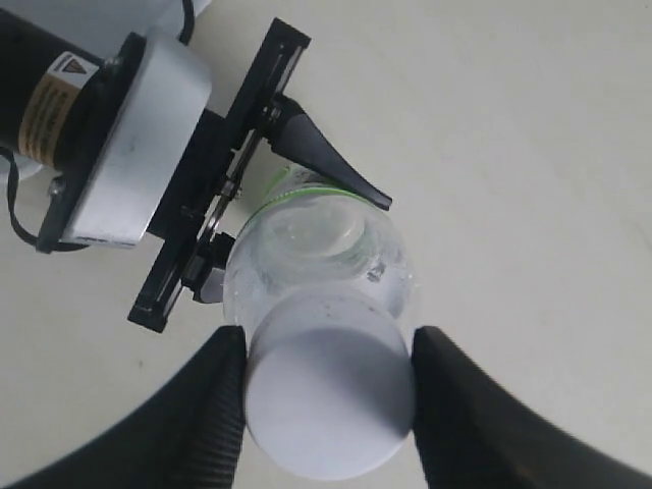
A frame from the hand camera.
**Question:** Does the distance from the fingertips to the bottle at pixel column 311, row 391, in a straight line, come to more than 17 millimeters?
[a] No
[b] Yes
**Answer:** [b]

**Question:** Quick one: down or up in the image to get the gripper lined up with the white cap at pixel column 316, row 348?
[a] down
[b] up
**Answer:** [b]

